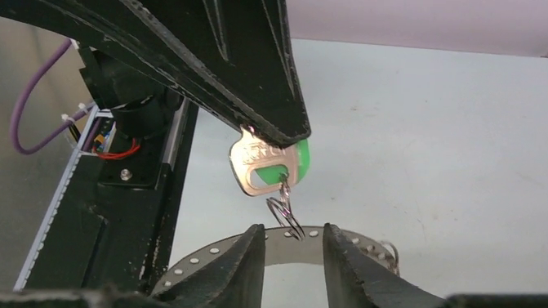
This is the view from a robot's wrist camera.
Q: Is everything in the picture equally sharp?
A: No, the dark fingertips at the bottom edge look blurrier than the rest.
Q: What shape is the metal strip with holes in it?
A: A curved arc
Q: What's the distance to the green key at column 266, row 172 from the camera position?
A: 121 mm
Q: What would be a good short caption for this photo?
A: Keys dangling from a black gripper
